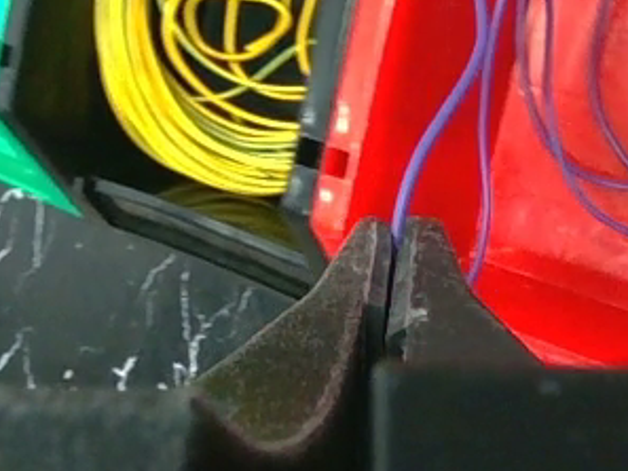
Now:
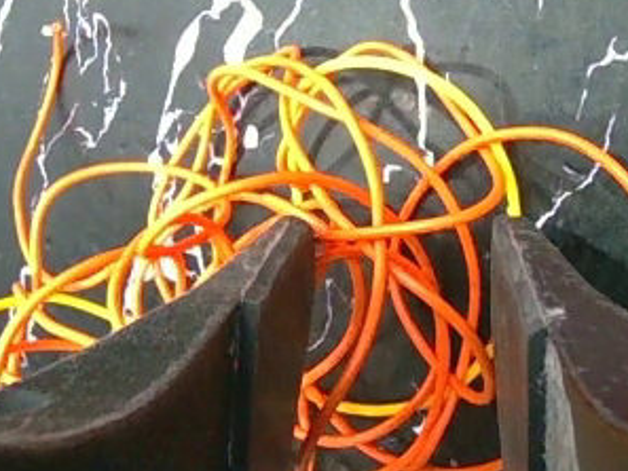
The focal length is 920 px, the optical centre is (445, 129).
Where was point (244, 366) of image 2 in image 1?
on the gripper
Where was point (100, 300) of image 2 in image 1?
out of view
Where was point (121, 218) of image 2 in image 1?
out of view
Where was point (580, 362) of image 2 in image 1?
on the gripper
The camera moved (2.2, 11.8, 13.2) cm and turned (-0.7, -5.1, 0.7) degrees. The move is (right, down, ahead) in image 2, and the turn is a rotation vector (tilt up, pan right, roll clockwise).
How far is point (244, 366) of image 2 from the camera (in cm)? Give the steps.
Match in image 1: it moves with the camera, so can't triangulate
Depth by eye ≈ 10.0 cm
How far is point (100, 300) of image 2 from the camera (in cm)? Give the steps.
Match in image 1: out of view, so can't triangulate
Depth by eye ≈ 21.1 cm
